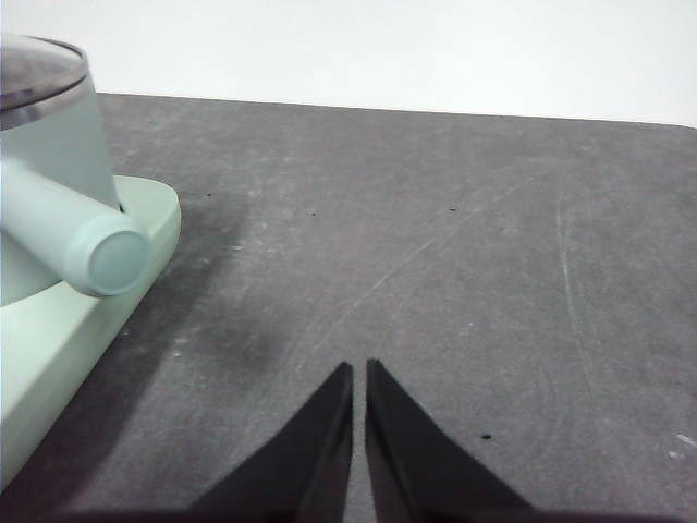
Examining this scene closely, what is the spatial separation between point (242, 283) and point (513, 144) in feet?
1.31

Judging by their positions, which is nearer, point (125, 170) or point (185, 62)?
point (125, 170)

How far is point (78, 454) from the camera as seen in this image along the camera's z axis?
23.0 centimetres

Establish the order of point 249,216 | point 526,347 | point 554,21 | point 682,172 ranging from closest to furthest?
point 526,347 → point 249,216 → point 682,172 → point 554,21

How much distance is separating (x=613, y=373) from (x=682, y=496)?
0.250ft

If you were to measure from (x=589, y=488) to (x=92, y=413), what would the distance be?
0.24 meters

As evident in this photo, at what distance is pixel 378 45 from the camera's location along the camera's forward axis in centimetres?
65.4

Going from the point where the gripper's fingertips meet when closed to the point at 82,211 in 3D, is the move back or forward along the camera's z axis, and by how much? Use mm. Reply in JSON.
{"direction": "forward", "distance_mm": 51}

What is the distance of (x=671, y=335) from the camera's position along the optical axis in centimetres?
31.9

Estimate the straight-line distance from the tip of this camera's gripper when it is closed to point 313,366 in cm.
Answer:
16.4

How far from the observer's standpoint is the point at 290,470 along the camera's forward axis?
0.248 ft

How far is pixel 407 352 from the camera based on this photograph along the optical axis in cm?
29.6

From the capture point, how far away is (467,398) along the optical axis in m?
0.27

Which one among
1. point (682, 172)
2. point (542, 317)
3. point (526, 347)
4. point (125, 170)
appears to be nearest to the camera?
point (526, 347)

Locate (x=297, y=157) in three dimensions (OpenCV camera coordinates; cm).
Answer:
(-6.5, -11.2, 53.6)

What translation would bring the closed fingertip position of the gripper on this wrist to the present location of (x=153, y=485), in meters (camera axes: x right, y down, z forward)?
(-0.092, 0.070, 0.096)

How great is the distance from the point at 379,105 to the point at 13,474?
0.61 meters

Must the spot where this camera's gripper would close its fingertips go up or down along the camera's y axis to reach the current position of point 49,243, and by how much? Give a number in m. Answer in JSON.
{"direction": "up", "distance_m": 0.035}

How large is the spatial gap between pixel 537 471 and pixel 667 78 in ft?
2.04

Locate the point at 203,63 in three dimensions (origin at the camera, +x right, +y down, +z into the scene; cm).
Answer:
(-21.3, -27.1, 68.2)

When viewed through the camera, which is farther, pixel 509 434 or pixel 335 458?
pixel 509 434

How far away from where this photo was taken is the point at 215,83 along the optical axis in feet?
2.28

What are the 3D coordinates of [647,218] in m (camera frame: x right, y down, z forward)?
(0.265, -0.038, 0.450)

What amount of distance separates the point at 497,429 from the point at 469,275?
5.39 inches

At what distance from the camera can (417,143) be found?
586 millimetres

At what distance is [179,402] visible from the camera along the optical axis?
25.8 cm

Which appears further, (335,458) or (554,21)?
(554,21)
